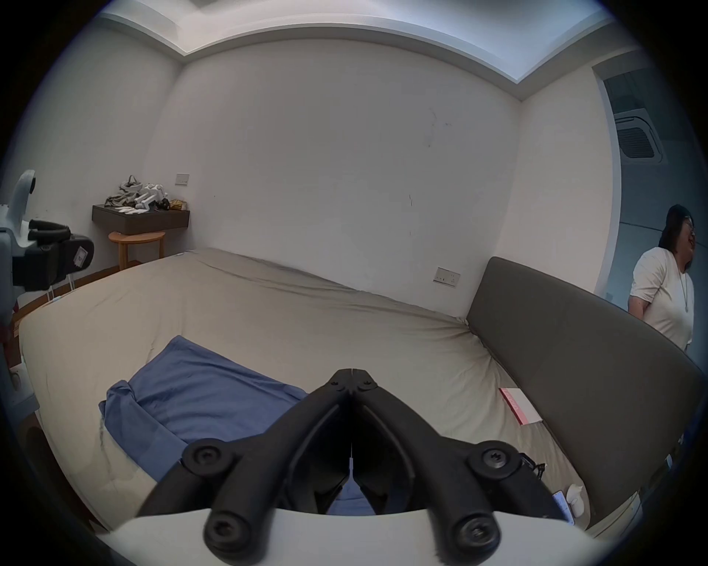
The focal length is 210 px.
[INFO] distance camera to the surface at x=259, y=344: 24 inches.
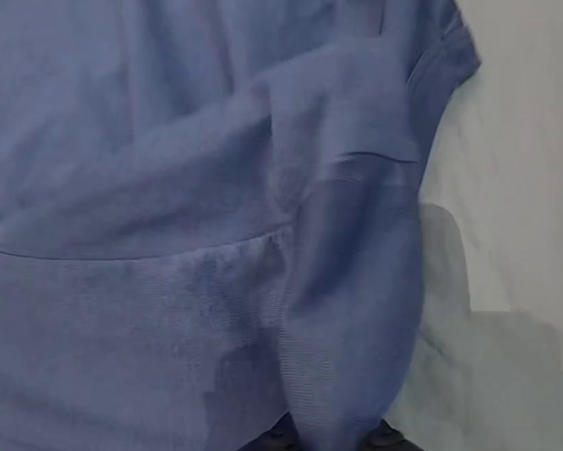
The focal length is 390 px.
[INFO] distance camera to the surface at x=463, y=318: 5 inches.
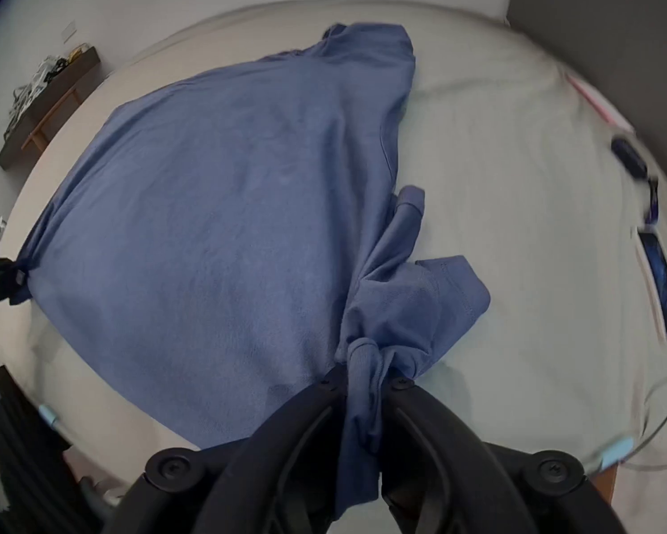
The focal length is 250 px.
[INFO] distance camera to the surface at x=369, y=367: 4 inches.
